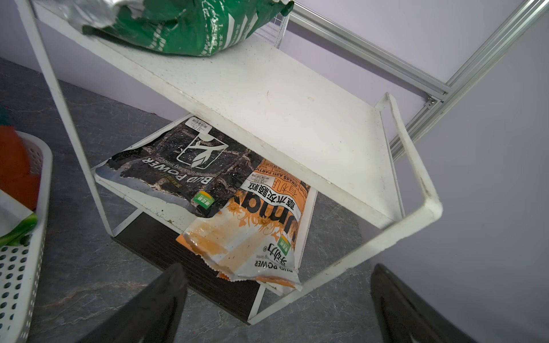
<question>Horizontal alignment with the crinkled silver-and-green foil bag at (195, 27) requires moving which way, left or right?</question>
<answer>left</answer>
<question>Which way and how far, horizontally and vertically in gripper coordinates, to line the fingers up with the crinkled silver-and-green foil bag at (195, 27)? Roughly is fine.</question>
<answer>6 cm to the left, then 11 cm up.</answer>
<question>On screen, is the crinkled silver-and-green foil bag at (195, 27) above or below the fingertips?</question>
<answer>Above.</answer>
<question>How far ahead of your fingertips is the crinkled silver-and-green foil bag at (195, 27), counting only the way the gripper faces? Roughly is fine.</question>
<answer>11 cm.</answer>
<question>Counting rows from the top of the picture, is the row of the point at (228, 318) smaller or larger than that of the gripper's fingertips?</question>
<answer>Larger.</answer>
